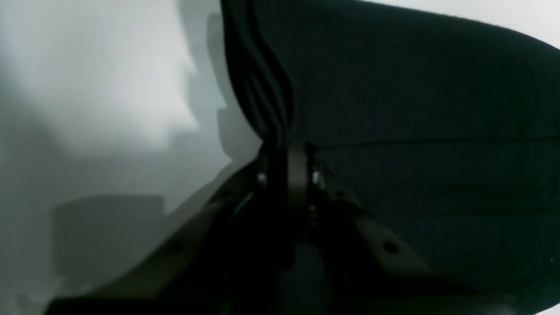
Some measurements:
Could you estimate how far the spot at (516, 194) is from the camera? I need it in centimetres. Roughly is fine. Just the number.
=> 15
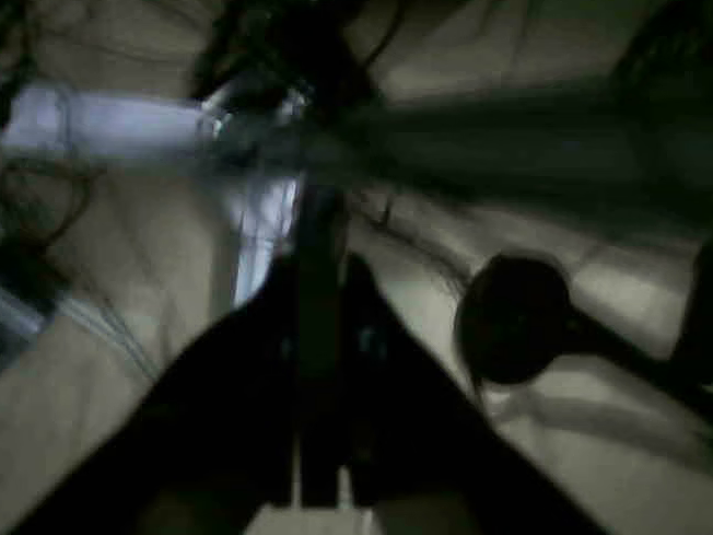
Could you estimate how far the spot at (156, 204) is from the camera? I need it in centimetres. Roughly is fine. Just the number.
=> 63
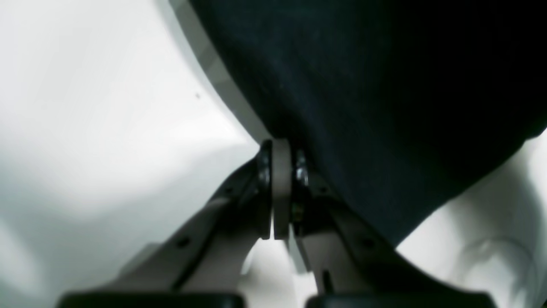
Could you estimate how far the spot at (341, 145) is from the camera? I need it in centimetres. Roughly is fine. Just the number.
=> 13
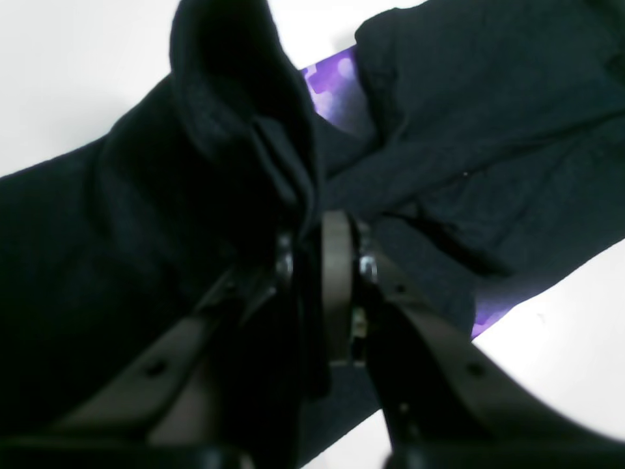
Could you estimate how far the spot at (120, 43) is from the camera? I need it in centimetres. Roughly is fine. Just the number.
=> 19
